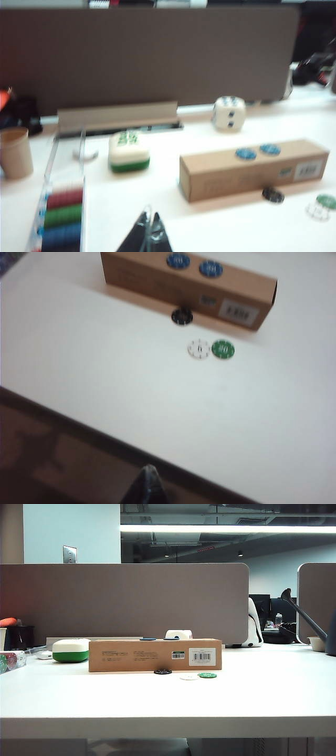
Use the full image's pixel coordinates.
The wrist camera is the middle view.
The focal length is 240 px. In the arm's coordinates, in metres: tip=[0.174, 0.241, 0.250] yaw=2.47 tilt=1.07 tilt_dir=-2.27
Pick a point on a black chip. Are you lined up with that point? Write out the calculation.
Black chip: pixel (182, 316)
Spot straight below the gripper: (154, 499)
Offset right in the image: about 0.034 m
Offset up in the image: about 0.290 m
Image right, in the arm's axes = (cos(yaw), sin(yaw)) = (cos(2.47), sin(2.47)) = (-0.783, 0.622)
Image up, in the arm's axes = (-sin(yaw), cos(yaw)) = (-0.622, -0.783)
Move = offset right * image right + offset up * image up = 0.034 * (-0.783, 0.622) + 0.290 * (-0.622, -0.783) = (-0.207, -0.206) m
Goal = tip + move = (0.174, 0.241) + (-0.207, -0.206) = (-0.033, 0.035) m
Distance to move = sqrt((-0.207)^2 + (-0.206)^2) = 0.292 m
Lined up (within 0.02 m)? 0.292 >= 0.02, so no
